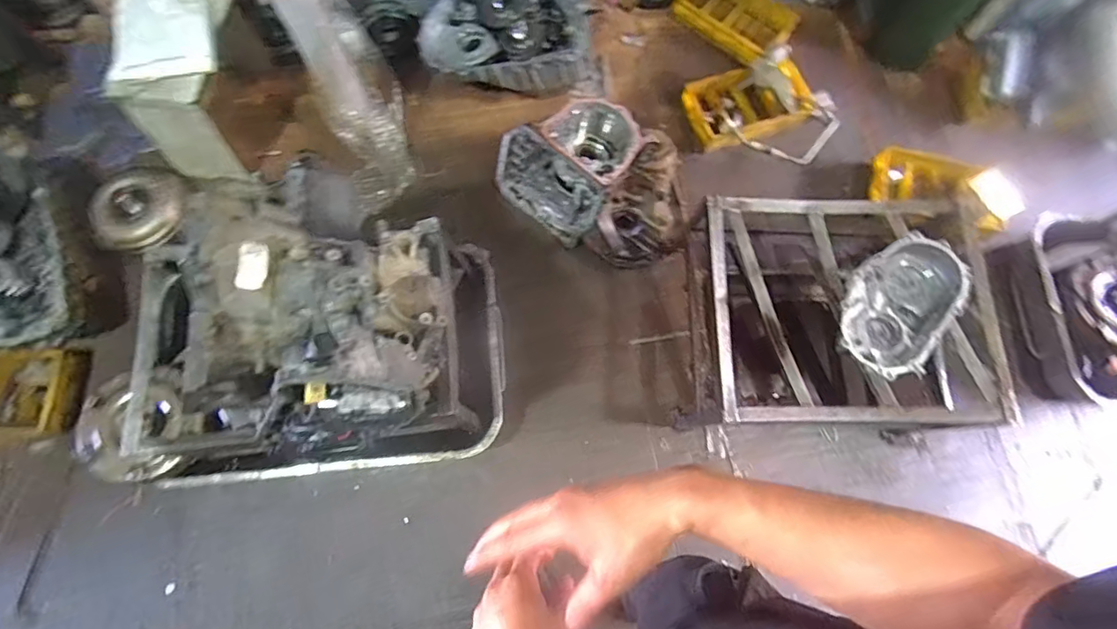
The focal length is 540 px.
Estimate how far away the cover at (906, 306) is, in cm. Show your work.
Opposite edges: (942, 241), (860, 363)
Real size: about 28.7 cm
Size in pixels = sqrt((942 - 860)^2 + (363 - 241)^2) = 147 px
Distance = focal length * real size / size in pixels = 540 * 28.7 / 147 = 105.4 cm
